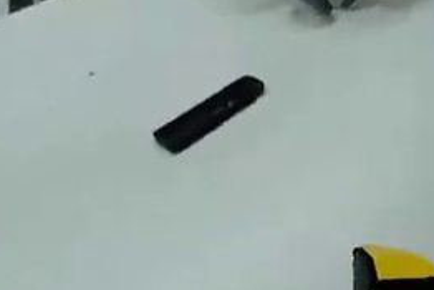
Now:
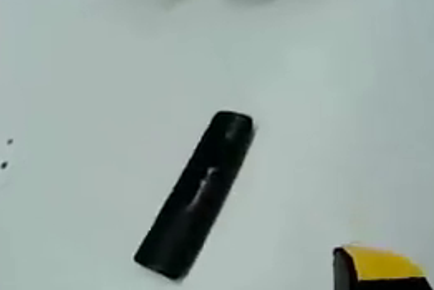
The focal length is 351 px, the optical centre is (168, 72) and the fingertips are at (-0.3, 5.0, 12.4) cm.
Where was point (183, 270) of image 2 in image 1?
[183, 150]
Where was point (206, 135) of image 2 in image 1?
[233, 84]
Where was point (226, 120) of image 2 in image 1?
[249, 80]
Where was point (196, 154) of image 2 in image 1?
[223, 91]
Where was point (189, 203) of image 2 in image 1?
[209, 113]
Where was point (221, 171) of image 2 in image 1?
[234, 104]
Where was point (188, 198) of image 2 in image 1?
[208, 110]
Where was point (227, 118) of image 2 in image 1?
[251, 80]
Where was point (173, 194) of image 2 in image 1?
[199, 105]
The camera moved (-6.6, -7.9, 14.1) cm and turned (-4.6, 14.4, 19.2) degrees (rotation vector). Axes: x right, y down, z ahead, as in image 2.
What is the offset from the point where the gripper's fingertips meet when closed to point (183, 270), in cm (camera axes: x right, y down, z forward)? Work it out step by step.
In image 1: (183, 150)
Lens distortion: too large to triangulate
Depth ≈ 22.2 cm
Right of the camera ≈ 1.0 cm
Down from the camera ≈ 14.1 cm
From the fingertips = (right, down, depth) - fingertips = (1.0, 14.1, 22.2) - (-0.3, 5.0, 12.4) = (1.3, 9.1, 9.8) cm
Between the fingers? no
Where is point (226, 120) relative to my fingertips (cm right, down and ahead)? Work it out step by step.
In image 1: (249, 80)
Lens distortion: small
With the camera's turn undone = (249, 80) rotated by (4.6, -14.4, -19.2) degrees = (155, 40)
Disparity in y = 40 - 120 = -80 px
Pixels from centre = 40 - 72 = -32 px
Depth = (focal length · move down - pixels from centre · move ahead) / disparity = (351 · (-7.9) - (-32) · 14.1) / (-80) = (-2772.9 - (-451.2)) / (-80) = -2321.7 / (-80) = 29.0 cm
Right of the camera = (x - centre x) · depth / focal length = (226 - 168) · 29.0 / 351 = 4.8 cm
Down from the camera = (y - centre y) · depth / focal length = (120 - 72) · 29.0 / 351 = 4.0 cm
From the fingertips = (right, down, depth) - fingertips = (4.8, 4.0, 29.0) - (-0.3, 5.0, 12.4) = (5.1, -1.0, 16.6) cm
Between the fingers? no
